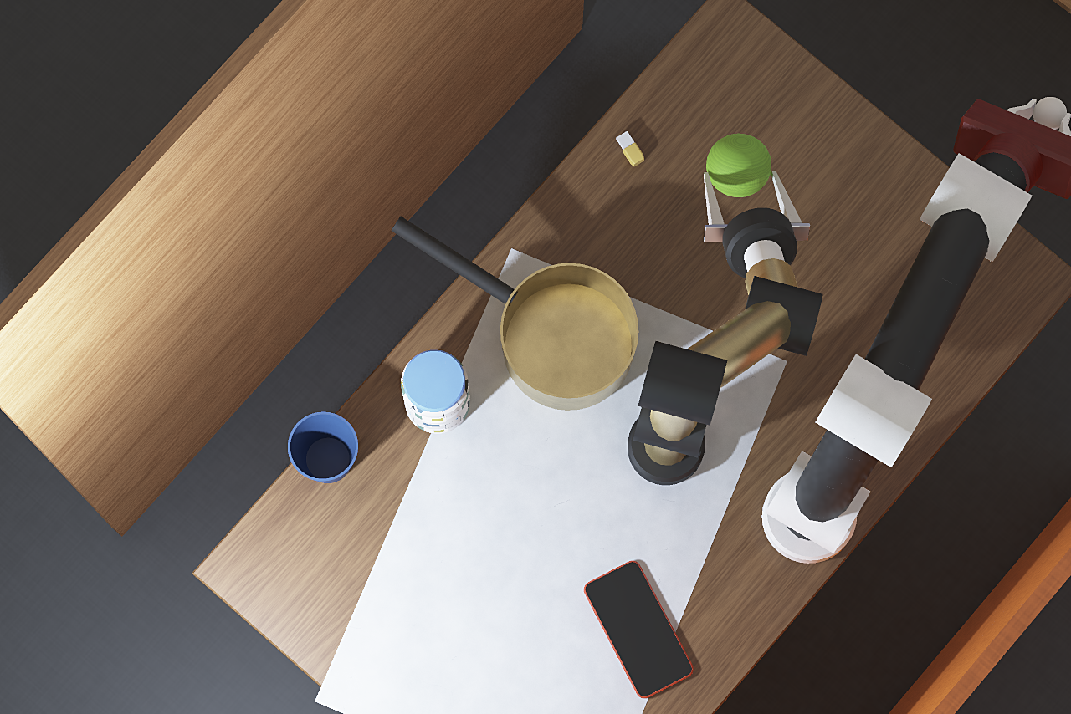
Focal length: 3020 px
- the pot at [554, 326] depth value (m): 3.79
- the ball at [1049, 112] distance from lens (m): 3.55
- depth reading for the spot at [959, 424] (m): 3.77
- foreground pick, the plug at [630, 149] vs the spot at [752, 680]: plug at [630, 149]
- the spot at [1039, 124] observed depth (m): 3.50
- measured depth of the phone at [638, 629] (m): 3.71
